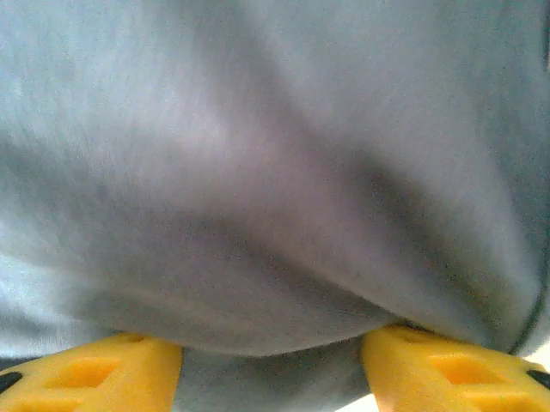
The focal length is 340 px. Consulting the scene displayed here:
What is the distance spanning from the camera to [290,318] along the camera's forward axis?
2.83 inches

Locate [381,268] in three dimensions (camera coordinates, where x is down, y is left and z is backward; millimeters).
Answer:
(12, -22, -69)

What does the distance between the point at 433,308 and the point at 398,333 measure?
1.3 cm

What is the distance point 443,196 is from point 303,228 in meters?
0.028

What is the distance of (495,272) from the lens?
69mm

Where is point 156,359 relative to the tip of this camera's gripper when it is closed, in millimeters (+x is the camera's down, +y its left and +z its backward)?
(-2, 27, 18)

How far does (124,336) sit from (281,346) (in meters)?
0.037

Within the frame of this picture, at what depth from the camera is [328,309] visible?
2.91 inches

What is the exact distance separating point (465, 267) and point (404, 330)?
0.023 metres

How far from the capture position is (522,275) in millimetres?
70

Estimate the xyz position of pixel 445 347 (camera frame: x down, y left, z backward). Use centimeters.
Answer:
(3.0, -3.7, -7.3)

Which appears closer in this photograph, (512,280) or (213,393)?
(512,280)

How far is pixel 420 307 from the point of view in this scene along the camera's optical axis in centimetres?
7.1

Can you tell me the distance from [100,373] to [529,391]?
0.082 meters

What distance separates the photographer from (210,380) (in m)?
0.091

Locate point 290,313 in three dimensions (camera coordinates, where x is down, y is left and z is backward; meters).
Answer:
(0.022, -0.003, -0.072)

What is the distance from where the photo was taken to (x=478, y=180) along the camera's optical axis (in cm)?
6.6

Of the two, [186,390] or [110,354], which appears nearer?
[110,354]

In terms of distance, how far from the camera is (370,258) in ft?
0.226

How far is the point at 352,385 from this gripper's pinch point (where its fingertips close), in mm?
25

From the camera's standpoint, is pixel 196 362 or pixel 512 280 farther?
pixel 196 362

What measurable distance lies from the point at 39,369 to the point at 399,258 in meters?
0.075

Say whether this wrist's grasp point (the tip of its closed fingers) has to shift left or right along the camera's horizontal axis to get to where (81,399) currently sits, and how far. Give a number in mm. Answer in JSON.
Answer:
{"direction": "left", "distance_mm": 34}

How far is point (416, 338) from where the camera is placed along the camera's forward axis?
0.254 feet
